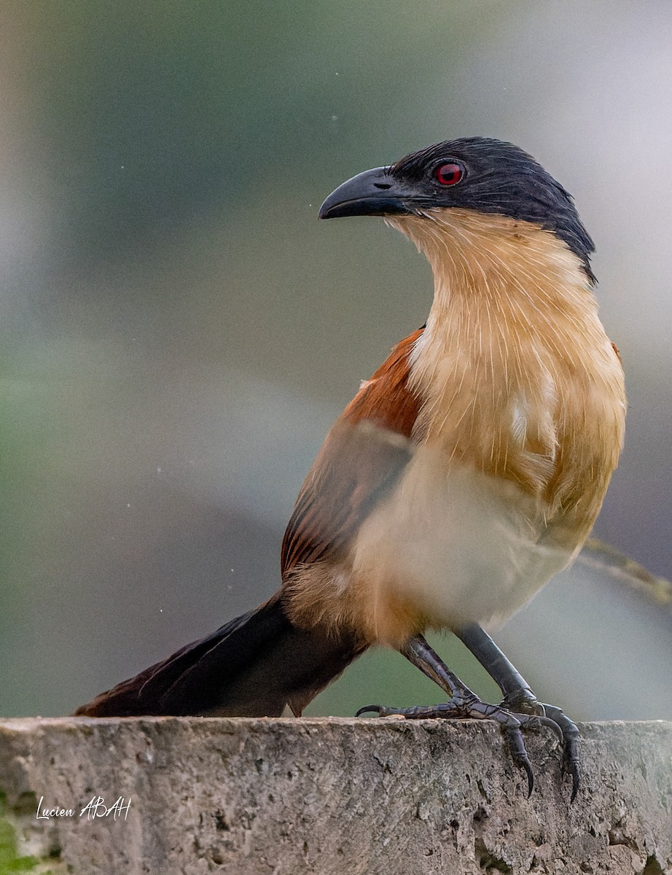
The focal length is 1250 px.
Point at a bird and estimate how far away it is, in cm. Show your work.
Location: (437, 462)
Endpoints: (296, 714), (558, 184)
Size in pixels = √((558 - 296)² + (714 - 184)²) = 591 px
True size ≈ 17.0 cm
Distance from the camera = focal length · true size / size in pixels = 1250 · 17.0 / 591 = 36.0 cm
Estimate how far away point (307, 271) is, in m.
0.431
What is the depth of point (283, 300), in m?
0.429
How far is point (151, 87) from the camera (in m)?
0.418
